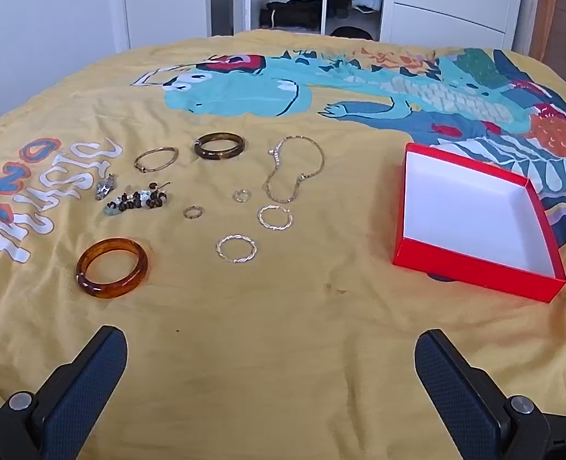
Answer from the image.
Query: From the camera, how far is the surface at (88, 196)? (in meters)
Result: About 0.391 m.
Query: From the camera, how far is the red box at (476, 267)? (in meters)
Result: About 0.295 m.
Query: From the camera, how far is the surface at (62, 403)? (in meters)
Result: About 0.060 m.
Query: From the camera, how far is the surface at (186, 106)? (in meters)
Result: About 0.617 m.
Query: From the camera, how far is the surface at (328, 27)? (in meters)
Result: About 1.605 m.
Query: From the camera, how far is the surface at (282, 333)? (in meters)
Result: About 0.268 m.
